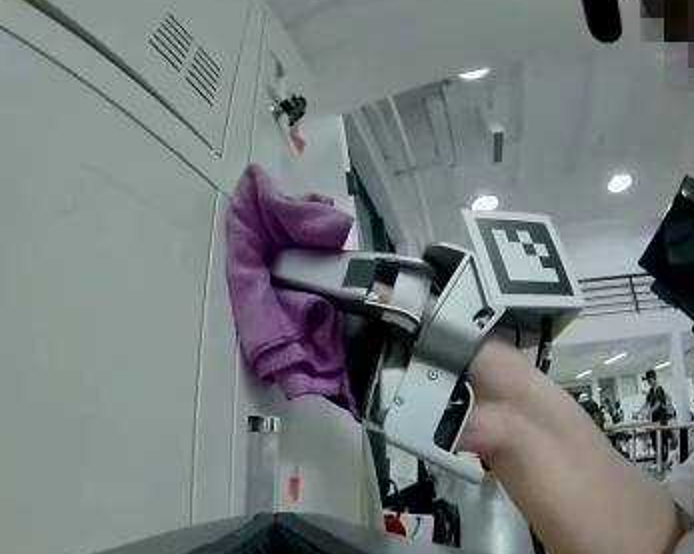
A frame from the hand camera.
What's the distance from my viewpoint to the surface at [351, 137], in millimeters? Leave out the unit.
4327

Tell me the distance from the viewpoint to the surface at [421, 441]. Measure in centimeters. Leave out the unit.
14.3

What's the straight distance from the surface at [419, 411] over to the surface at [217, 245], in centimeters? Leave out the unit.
15.6

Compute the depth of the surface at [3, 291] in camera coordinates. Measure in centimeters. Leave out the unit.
6.2

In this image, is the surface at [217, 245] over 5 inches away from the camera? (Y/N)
Y

